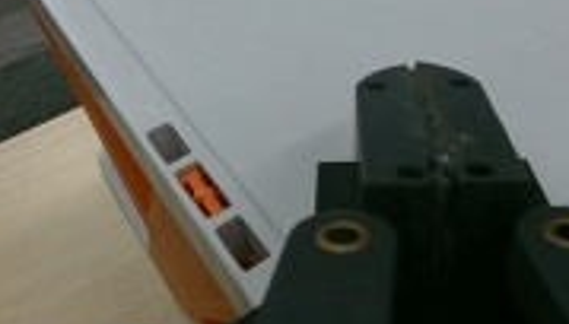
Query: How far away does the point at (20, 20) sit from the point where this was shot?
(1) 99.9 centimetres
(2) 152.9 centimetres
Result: (2)
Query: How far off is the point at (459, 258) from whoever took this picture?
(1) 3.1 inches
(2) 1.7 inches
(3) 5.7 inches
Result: (1)
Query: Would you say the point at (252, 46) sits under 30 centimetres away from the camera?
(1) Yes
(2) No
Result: (1)
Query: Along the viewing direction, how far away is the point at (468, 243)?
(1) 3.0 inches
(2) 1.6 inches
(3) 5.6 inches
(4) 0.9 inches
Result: (1)
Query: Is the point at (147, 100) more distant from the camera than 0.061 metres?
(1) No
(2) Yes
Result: (2)
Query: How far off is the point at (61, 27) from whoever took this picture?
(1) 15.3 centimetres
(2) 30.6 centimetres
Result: (1)
